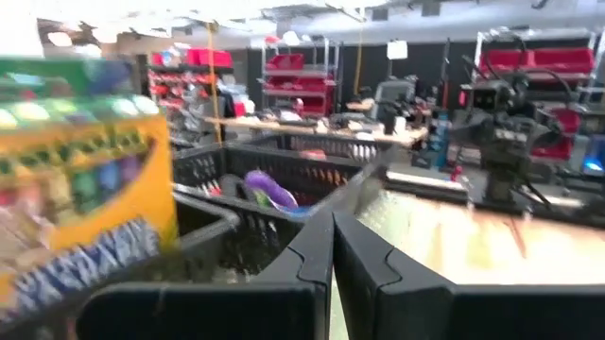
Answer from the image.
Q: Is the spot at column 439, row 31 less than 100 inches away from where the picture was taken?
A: No
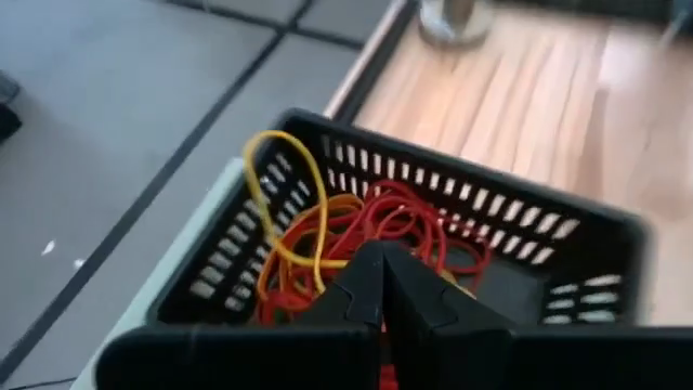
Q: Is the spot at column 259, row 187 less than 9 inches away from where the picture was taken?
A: Yes
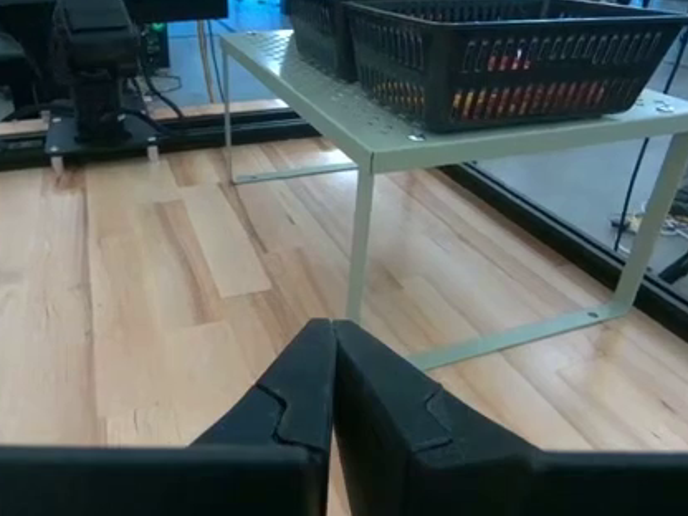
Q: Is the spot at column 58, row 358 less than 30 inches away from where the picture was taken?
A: Yes
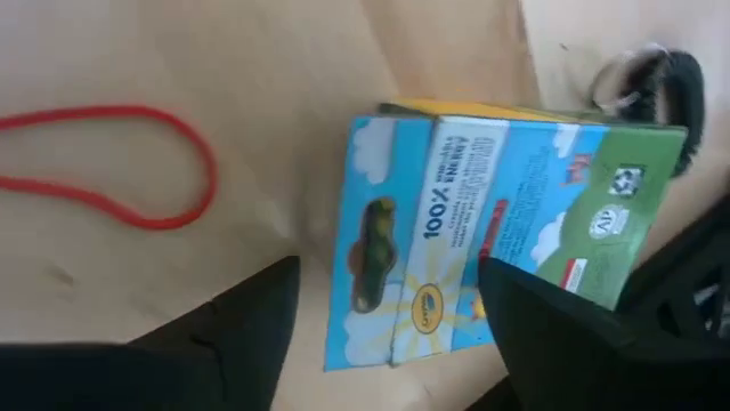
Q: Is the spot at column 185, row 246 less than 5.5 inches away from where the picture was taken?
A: Yes
